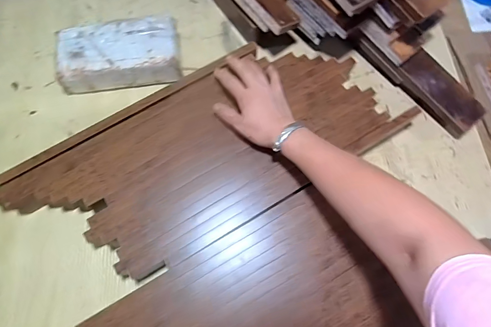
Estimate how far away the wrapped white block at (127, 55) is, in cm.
56.2
